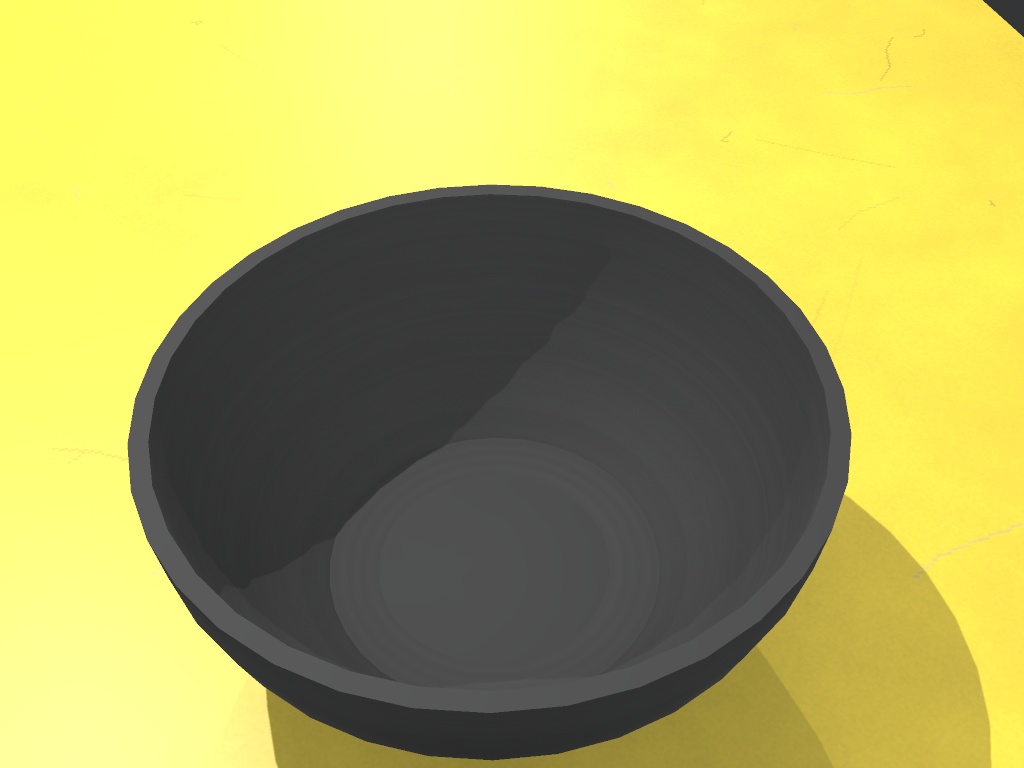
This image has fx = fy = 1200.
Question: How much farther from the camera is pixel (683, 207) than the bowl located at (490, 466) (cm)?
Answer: Around 6.4 centimeters.

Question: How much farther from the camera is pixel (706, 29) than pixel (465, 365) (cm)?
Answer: Around 12.2 centimeters.

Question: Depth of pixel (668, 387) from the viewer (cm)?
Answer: Around 22.3 centimeters.

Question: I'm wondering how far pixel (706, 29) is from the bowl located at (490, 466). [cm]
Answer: Around 18.5 centimeters.

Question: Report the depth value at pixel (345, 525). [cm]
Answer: Around 21.9 centimeters.

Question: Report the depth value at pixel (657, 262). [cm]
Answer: Around 21.7 centimeters.

